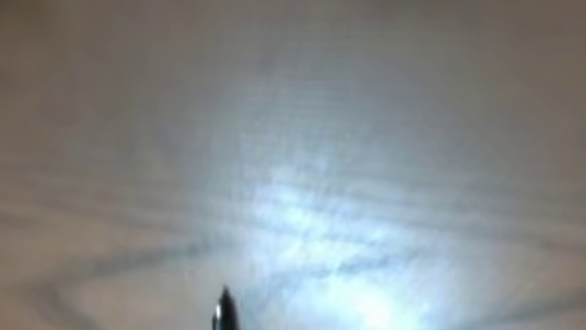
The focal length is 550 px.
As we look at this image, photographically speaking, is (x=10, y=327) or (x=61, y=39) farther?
(x=10, y=327)

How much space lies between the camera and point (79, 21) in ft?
0.721

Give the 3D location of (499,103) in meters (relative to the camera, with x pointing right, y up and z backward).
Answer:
(0.075, 0.022, -0.194)

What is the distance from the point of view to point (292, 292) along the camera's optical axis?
23.8cm

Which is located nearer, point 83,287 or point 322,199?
point 322,199

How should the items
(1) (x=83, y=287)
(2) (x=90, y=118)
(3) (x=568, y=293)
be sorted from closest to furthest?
(3) (x=568, y=293), (2) (x=90, y=118), (1) (x=83, y=287)

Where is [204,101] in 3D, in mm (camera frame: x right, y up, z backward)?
(-34, 24, -219)

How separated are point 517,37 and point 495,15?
11 millimetres

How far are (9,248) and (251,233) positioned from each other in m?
0.119

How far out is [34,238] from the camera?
0.849ft

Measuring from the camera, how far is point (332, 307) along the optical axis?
9.33 inches

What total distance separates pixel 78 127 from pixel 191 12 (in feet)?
0.229

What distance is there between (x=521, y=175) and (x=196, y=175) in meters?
0.129

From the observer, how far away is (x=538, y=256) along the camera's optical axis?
0.209 meters

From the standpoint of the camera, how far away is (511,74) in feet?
0.624

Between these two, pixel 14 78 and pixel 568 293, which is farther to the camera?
pixel 14 78

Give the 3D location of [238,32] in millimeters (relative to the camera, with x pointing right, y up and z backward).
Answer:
(-19, 48, -208)

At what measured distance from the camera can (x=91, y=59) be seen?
22.4 cm

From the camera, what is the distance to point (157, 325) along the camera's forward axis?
0.261m

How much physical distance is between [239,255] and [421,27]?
0.393 ft

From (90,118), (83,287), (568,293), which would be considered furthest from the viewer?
(83,287)

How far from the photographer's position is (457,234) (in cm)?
21.3

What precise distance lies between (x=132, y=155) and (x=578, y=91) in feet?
0.574
